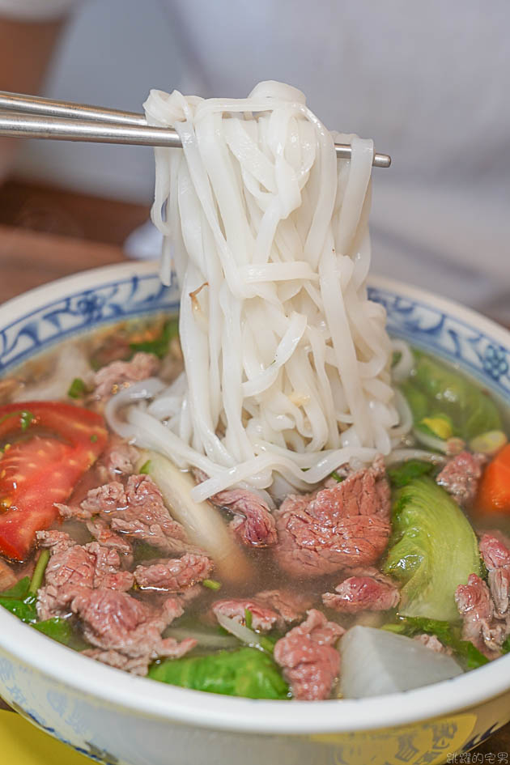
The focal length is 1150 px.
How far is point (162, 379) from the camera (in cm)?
50.4
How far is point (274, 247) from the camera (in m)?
0.427
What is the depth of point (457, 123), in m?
0.624
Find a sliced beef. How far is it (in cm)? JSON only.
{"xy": [133, 514], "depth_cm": 42.0}
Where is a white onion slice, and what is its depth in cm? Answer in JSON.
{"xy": [388, 663], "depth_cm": 35.4}
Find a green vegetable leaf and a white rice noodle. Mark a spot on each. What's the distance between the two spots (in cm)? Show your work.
Green vegetable leaf: pixel (430, 550), depth ≈ 41.0 cm
White rice noodle: pixel (266, 295), depth ≈ 42.3 cm
Gap in the image plane ≈ 10.9 cm
Depth gap = 42.3 - 41.0 = 1.3 cm
Distance = sqrt(gap in the image plane^2 + depth gap^2) = sqrt(10.9^2 + 1.3^2) = 11.0 cm
